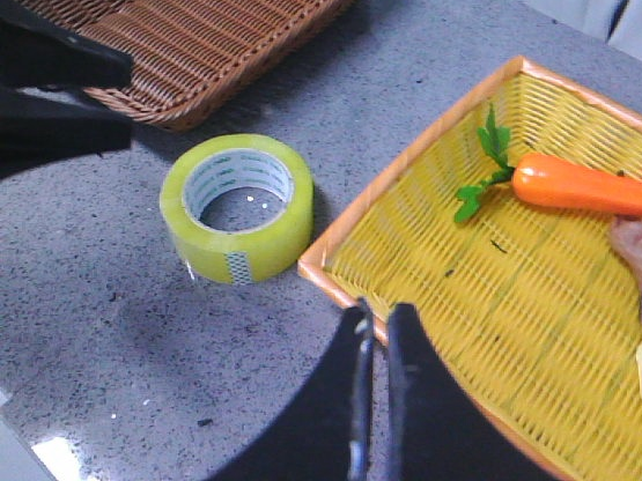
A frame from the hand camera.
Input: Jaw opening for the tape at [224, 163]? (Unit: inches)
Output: Approximately 4.2 in.
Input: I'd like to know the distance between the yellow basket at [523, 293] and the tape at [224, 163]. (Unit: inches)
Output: Estimated: 10.0 in.
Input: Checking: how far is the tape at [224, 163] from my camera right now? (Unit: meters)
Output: 0.454 m from the camera.
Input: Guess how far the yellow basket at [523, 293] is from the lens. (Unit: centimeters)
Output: Close to 42.8 cm.
